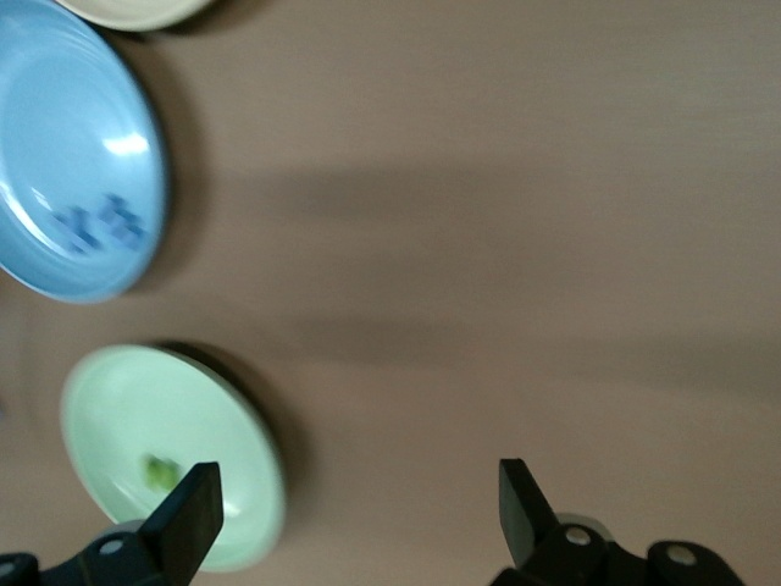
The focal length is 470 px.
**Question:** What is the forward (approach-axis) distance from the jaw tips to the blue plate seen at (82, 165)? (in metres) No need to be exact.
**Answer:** Approx. 0.19m.

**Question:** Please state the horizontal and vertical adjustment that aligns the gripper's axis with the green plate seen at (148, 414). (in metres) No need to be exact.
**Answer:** Left: 0.19m and down: 0.06m.

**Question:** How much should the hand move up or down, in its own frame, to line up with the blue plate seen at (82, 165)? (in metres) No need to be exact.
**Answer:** Up: 0.13m.

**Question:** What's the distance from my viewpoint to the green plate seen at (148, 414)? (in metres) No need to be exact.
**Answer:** Approx. 0.38m.

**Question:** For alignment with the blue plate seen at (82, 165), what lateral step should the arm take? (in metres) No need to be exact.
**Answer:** Left: 0.21m.

